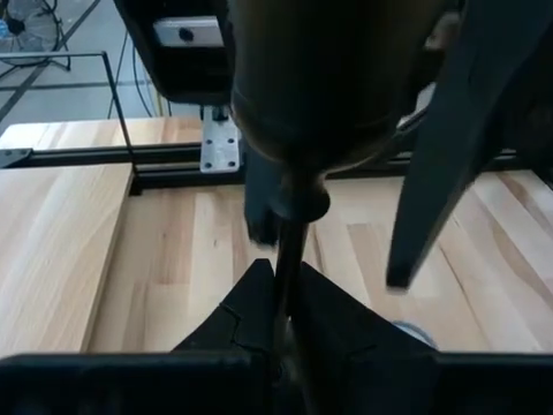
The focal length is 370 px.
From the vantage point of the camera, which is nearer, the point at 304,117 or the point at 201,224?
the point at 304,117

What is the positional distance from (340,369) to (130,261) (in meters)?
0.46

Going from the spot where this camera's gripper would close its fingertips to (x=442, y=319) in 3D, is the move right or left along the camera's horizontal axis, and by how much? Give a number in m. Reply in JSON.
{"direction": "right", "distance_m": 0.178}

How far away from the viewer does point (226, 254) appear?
1.618 feet

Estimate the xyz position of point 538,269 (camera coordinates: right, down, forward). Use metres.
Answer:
(0.322, 0.076, 0.482)

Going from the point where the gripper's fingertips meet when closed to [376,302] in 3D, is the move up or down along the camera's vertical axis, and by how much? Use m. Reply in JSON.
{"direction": "down", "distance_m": 0.087}

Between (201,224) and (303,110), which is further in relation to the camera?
(201,224)

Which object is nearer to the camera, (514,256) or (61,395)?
(61,395)

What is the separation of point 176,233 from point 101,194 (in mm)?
119

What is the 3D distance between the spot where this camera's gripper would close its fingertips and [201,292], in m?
0.36

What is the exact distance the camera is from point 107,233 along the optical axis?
0.45 meters

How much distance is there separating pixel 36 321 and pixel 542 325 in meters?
0.52

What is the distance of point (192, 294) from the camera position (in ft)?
1.46

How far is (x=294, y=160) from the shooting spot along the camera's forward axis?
72 mm

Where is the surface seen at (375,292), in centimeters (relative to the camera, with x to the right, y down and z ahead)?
(11.3, 9.8, 44.0)

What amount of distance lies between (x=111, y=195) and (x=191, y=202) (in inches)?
4.72

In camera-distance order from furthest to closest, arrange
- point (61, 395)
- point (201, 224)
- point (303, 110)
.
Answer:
point (201, 224) → point (303, 110) → point (61, 395)

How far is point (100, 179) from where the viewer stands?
1.754 ft

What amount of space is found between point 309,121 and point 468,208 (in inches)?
22.83

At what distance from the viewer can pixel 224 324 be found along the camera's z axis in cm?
6.6

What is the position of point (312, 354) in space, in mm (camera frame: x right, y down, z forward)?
(7, 31, 79)

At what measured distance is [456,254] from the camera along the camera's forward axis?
0.50m

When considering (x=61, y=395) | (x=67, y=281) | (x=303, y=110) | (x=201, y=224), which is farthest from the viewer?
(x=201, y=224)

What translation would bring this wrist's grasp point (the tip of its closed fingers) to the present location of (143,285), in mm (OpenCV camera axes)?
(-166, 76, 337)

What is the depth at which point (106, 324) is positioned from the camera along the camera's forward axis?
0.40 m

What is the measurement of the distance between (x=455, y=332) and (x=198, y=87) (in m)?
0.39

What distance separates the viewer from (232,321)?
6.8 cm
